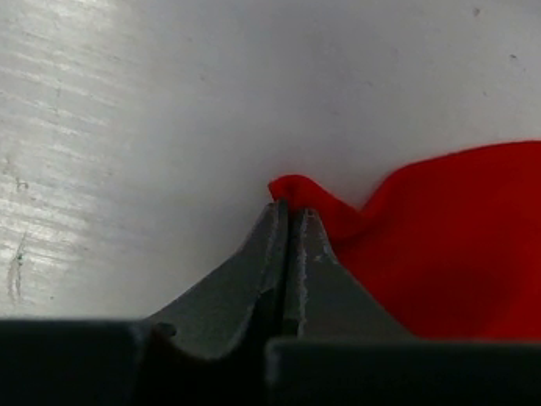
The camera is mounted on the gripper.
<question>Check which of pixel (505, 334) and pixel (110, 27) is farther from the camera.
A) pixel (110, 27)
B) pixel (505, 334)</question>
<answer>B) pixel (505, 334)</answer>
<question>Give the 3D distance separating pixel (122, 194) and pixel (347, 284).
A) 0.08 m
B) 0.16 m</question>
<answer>A) 0.08 m</answer>
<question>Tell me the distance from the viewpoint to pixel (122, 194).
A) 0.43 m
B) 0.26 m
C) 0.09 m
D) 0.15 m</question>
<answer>D) 0.15 m</answer>
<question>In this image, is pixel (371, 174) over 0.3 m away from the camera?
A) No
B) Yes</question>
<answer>A) No</answer>
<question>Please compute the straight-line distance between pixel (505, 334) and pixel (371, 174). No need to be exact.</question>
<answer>0.06 m</answer>
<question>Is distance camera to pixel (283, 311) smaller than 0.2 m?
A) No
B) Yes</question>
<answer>B) Yes</answer>
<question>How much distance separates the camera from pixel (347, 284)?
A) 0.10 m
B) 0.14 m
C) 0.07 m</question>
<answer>A) 0.10 m</answer>
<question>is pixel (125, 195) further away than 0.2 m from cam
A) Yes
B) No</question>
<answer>B) No</answer>
